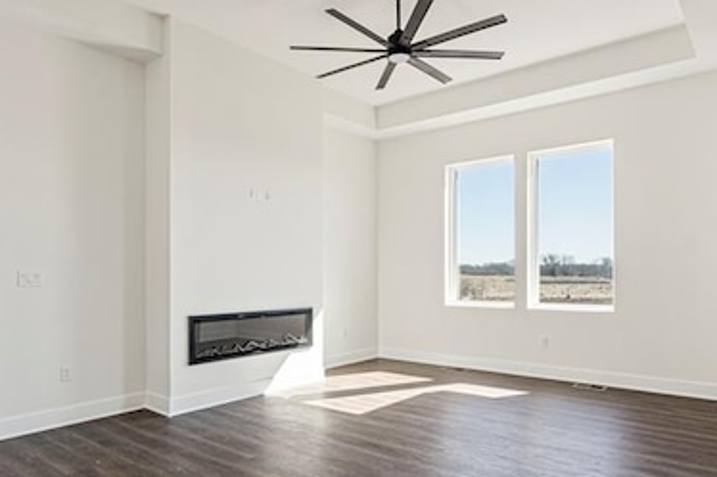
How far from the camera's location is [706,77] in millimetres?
5242

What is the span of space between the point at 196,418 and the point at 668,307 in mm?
4543

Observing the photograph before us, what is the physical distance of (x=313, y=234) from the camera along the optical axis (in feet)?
19.6

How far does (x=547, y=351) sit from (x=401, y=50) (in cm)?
378

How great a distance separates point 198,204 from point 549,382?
4.03m

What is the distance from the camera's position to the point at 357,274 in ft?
23.9

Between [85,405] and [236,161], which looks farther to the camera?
[236,161]

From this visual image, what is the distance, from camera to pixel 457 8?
4457mm

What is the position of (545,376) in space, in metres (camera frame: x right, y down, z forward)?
(2.07, 1.55, 6.02)

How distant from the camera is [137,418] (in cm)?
442

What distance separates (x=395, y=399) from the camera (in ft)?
16.5

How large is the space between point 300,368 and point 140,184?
95.3 inches

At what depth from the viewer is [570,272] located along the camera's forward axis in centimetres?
610

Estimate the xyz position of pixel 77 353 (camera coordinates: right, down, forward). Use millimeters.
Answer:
(-2305, 951, 4381)

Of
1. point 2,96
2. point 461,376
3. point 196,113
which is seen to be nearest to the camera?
point 2,96

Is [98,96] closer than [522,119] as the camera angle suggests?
Yes

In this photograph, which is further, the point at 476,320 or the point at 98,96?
the point at 476,320

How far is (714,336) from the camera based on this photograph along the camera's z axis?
16.7 feet

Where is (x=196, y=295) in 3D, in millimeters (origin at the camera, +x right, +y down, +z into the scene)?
(-1432, 517, 4762)

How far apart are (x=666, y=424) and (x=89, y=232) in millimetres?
4900

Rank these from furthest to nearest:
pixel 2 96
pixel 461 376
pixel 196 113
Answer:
pixel 461 376
pixel 196 113
pixel 2 96

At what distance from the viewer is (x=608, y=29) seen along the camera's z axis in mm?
4941

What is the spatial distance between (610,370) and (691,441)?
187 cm
